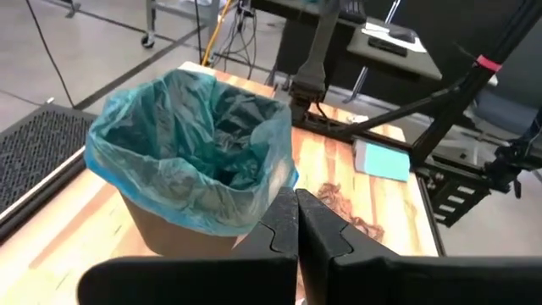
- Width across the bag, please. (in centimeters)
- 23.4 cm
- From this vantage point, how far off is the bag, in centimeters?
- 40.5 cm
